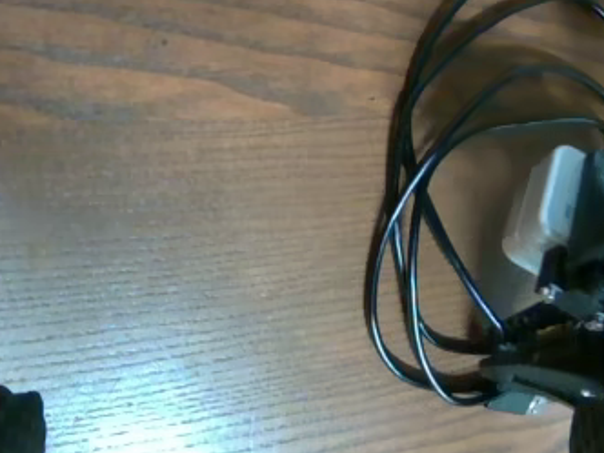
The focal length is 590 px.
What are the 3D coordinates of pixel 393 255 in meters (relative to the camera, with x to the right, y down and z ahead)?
(0.042, 0.013, 0.268)

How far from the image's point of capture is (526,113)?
28.8 cm

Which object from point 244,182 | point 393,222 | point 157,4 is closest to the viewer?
point 157,4

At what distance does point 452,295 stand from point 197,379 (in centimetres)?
12.7

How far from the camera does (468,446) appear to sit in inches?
12.15

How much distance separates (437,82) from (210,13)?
0.349ft

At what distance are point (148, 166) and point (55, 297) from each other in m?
0.057

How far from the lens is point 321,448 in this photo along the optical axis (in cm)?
27.0

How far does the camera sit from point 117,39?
0.676 feet

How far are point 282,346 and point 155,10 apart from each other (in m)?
0.143

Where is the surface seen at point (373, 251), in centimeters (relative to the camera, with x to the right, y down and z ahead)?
(3.2, 1.1, 26.4)

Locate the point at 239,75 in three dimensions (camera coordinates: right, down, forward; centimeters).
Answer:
(-2.4, -5.8, 22.6)

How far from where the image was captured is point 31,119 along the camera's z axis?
0.199 metres

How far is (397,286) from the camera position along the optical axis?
0.895 ft

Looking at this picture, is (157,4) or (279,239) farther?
(279,239)

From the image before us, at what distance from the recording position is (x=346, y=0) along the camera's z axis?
0.239 metres

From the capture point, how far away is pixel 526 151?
0.292m

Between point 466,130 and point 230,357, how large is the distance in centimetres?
14.8

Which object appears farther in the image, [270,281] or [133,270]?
[270,281]

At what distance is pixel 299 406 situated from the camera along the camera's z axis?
0.857 ft

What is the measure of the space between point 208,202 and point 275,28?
73mm

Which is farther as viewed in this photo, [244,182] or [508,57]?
[508,57]

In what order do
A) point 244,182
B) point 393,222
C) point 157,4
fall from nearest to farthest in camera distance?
point 157,4 < point 244,182 < point 393,222
